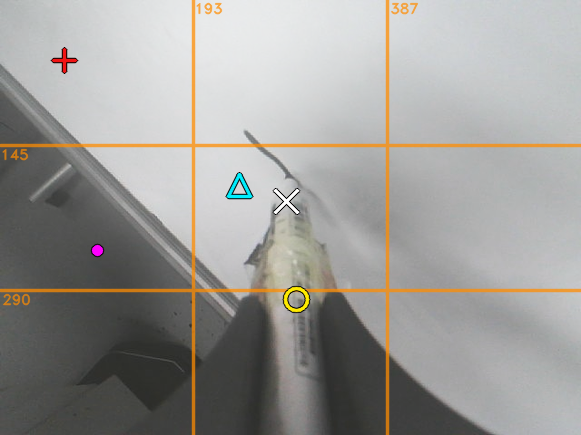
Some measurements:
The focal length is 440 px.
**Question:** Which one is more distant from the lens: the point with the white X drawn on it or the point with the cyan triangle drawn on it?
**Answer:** The point with the cyan triangle drawn on it.

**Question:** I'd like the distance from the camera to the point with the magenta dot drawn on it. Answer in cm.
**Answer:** 120.3 centimetres.

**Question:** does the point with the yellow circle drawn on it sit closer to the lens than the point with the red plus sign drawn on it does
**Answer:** Yep.

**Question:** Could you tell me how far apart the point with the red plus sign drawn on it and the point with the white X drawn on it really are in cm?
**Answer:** 17.6 centimetres.

